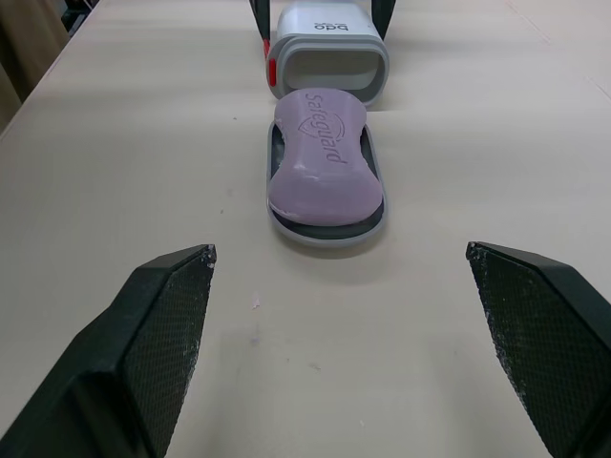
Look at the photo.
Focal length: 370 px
1. Report the depth value at the grey tray @ 326,235.
0.158 m.
2. Which is the closer of the two, the lilac Safeguard soap bar @ 326,157 or pixel 380,398?
Pixel 380,398.
3. Find the real distance, not the image one, between the grey tray @ 326,235 and the lilac Safeguard soap bar @ 326,157.
0.034 m.
